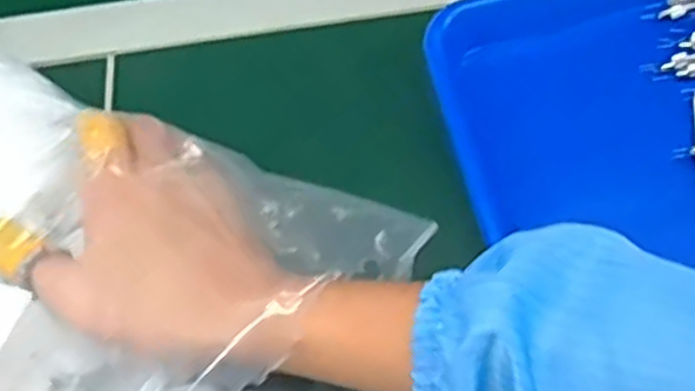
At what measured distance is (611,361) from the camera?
9.86 inches

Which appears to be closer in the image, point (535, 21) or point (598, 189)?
point (598, 189)

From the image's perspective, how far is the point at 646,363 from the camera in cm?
24.4

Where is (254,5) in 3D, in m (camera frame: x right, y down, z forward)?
(-0.055, -0.119, 0.526)

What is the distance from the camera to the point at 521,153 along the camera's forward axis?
0.407m

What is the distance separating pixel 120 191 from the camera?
36.7cm

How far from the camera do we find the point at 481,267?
30.6cm

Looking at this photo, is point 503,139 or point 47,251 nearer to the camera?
point 47,251

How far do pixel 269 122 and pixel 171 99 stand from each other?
0.198 feet

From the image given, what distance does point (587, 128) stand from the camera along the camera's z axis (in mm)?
414

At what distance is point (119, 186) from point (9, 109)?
105mm

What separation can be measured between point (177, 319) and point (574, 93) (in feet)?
0.776

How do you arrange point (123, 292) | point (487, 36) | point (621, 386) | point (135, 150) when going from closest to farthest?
point (621, 386)
point (123, 292)
point (135, 150)
point (487, 36)

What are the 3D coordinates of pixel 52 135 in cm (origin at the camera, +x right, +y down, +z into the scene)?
(-13.9, -2.8, 42.2)

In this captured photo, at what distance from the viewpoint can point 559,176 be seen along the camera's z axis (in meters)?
0.400

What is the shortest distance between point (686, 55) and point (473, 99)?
0.405 ft

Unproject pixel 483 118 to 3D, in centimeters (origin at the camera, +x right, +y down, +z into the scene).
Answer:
(7.2, -4.1, 41.5)

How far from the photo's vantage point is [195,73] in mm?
491

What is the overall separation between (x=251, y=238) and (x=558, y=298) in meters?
0.145

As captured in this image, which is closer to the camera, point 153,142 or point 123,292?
point 123,292

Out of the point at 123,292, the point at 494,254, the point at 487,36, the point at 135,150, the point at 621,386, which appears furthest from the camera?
the point at 487,36

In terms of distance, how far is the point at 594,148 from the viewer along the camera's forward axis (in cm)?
40.8

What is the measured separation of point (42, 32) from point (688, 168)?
39.4 centimetres
